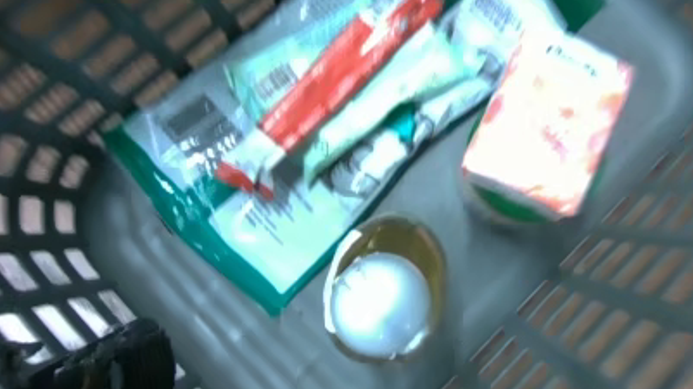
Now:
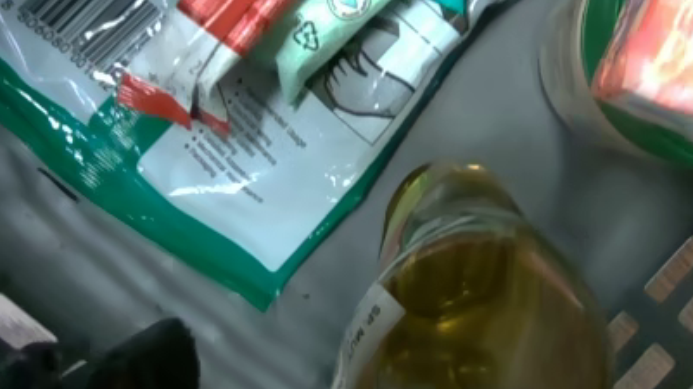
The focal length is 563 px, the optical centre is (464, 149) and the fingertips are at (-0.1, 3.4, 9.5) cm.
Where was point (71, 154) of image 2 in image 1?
[172, 208]
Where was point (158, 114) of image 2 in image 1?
[234, 184]
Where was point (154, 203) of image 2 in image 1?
[216, 242]
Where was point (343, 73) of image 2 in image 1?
[339, 171]
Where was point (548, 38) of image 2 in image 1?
[459, 158]
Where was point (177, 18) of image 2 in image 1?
[254, 131]
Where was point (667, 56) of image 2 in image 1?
[483, 155]
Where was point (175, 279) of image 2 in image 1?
[217, 295]
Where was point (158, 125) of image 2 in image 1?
[226, 194]
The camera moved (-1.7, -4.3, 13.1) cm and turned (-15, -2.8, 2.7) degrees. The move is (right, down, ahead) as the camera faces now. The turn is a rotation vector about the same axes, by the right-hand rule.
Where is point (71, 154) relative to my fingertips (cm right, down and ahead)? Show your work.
In image 1: (172, 208)
Lens distortion: small
With the camera's turn undone = (172, 208) rotated by (15, 2.8, -2.7) degrees = (205, 73)
Shift in x = 205 - 71 = 134 px
Pixels from centre = 205 - 464 = -259 px
Depth = (focal length · move right - pixels from centre · move ahead) / shift = (563 · (-1.7) - (-259) · 13.1) / 134 = (-957.1 - (-3392.9)) / 134 = 2435.8 / 134 = 18.2 cm
Right of the camera ≈ -12.9 cm
Down from the camera ≈ 0.2 cm
From the fingertips = (right, down, depth) - fingertips = (-12.9, 0.2, 18.2) - (-0.1, 3.4, 9.5) = (-12.8, -3.2, 8.7) cm
Between the fingers? no
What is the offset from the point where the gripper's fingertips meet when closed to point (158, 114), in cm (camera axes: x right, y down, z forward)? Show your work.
In image 1: (234, 184)
Lens distortion: small
With the camera's turn undone = (234, 184) rotated by (15, 2.8, -2.7) degrees = (261, 46)
Shift in x = 261 - 158 = 103 px
Pixels from centre = 261 - 464 = -203 px
Depth = (focal length · move right - pixels from centre · move ahead) / shift = (563 · (-1.7) - (-203) · 13.1) / 103 = (-957.1 - (-2659.3)) / 103 = 1702.2 / 103 = 16.5 cm
Right of the camera = (x - centre x) · depth / focal length = (158 - 464) · 16.5 / 563 = -9.0 cm
Down from the camera = (y - centre y) · depth / focal length = (114 - 149) · 16.5 / 563 = -1.0 cm
From the fingertips = (right, down, depth) - fingertips = (-9.0, -1.0, 16.5) - (-0.1, 3.4, 9.5) = (-8.9, -4.4, 7.0) cm
Between the fingers? no
